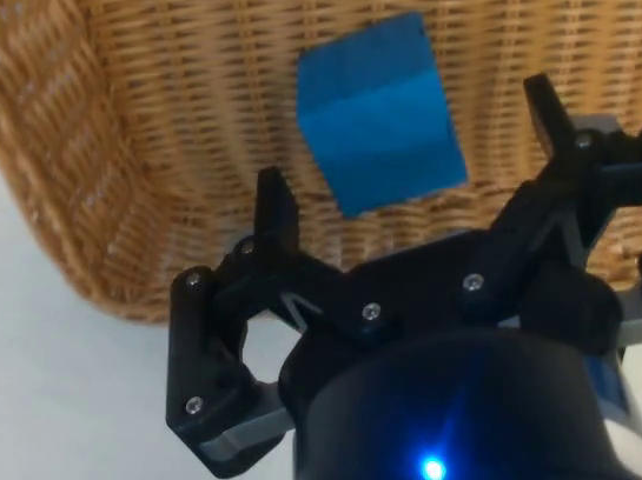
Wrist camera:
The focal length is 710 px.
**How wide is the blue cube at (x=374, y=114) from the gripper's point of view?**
About 4.9 centimetres.

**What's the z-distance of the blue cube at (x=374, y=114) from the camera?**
About 24.2 centimetres.

